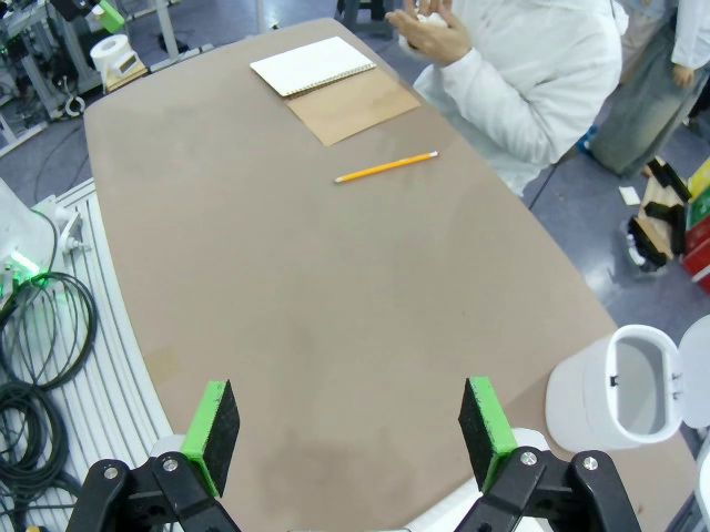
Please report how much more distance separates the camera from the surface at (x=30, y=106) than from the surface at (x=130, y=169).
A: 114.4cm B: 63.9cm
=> A
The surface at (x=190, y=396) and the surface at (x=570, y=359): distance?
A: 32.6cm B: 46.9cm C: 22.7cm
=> B
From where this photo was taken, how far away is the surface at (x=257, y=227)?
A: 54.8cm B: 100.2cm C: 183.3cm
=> A
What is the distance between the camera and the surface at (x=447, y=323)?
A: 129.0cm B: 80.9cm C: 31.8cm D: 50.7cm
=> D
